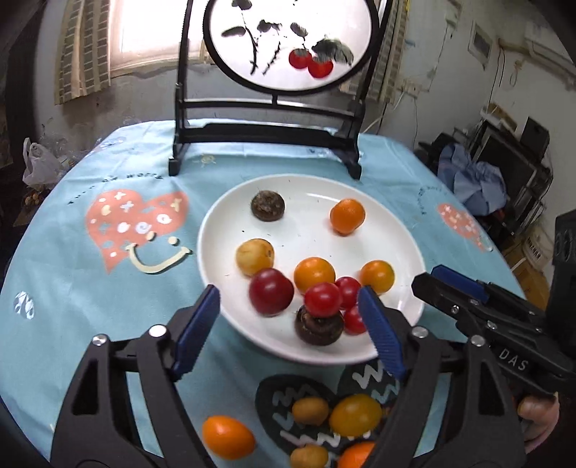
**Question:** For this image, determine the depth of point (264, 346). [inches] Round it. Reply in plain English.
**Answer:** The z-distance from the camera to point (264, 346) is 6 inches.

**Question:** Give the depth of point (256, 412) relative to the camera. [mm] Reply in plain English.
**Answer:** Relative to the camera, point (256, 412) sits at a depth of 128 millimetres.

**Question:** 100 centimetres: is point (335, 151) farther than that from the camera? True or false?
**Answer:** False

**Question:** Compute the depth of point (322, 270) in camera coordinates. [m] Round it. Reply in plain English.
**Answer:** Point (322, 270) has a depth from the camera of 0.19 metres.

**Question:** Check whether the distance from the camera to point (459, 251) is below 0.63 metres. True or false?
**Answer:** True

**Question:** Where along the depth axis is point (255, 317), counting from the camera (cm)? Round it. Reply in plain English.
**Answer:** Along the camera's viewing axis, point (255, 317) is 18 centimetres out.

